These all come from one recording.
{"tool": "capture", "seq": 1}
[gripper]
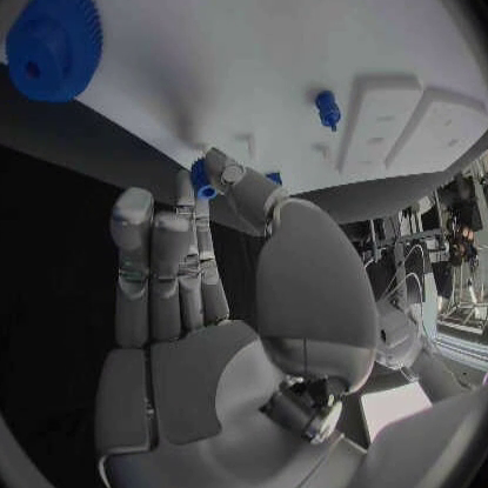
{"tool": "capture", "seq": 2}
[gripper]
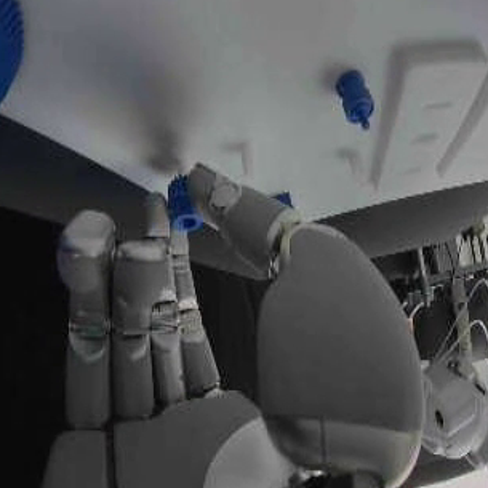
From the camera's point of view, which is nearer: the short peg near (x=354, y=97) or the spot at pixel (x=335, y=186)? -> Of the short peg near (x=354, y=97) and the spot at pixel (x=335, y=186), the camera is closer to the short peg near (x=354, y=97).
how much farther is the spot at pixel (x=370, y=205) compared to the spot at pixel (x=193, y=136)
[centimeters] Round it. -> The spot at pixel (x=370, y=205) is more remote from the camera than the spot at pixel (x=193, y=136) by 12 centimeters.
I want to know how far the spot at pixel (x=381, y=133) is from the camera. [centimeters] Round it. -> The depth of the spot at pixel (x=381, y=133) is 11 centimeters.
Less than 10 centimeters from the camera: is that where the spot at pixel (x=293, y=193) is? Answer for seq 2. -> no
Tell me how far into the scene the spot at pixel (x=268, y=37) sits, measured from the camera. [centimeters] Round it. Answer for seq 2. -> The spot at pixel (x=268, y=37) is at a depth of 7 centimeters.
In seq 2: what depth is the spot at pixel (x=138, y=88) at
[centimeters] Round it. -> The depth at the spot at pixel (x=138, y=88) is 8 centimeters.
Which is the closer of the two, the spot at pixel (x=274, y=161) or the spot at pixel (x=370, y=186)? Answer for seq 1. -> Looking at the spot at pixel (x=274, y=161) and the spot at pixel (x=370, y=186), what sits nearer the lens is the spot at pixel (x=274, y=161).
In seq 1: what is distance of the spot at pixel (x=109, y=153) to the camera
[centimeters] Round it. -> The spot at pixel (x=109, y=153) appears at a camera distance of 11 centimeters.
